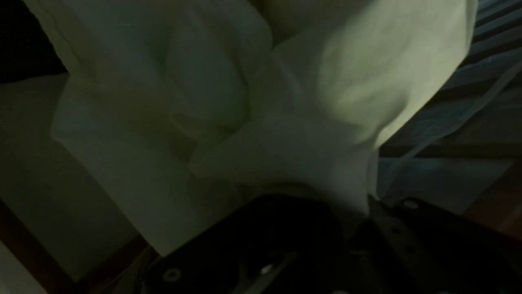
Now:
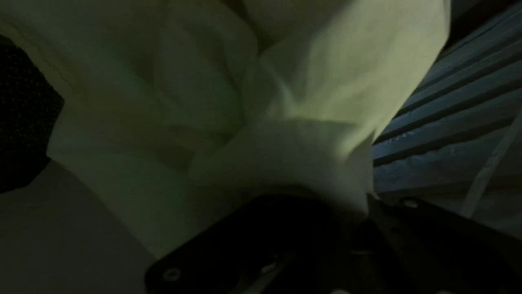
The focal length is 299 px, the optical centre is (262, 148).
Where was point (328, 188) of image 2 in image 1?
on the gripper
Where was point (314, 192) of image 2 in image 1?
on the gripper
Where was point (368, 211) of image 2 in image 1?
on the gripper
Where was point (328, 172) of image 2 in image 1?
moved
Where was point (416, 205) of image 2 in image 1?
on the gripper
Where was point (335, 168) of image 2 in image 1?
moved
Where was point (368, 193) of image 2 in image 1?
on the gripper
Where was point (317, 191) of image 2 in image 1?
on the gripper
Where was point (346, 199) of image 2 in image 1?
on the gripper
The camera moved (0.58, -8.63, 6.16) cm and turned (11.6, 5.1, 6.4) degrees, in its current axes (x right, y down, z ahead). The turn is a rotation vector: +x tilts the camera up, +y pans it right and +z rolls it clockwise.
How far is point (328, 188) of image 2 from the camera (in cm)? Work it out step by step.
Same point in image 1: it moves with the camera, so can't triangulate
Depth by eye: about 11.0 cm
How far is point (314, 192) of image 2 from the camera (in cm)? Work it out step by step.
Same point in image 1: it moves with the camera, so can't triangulate
Depth by eye: about 11.4 cm
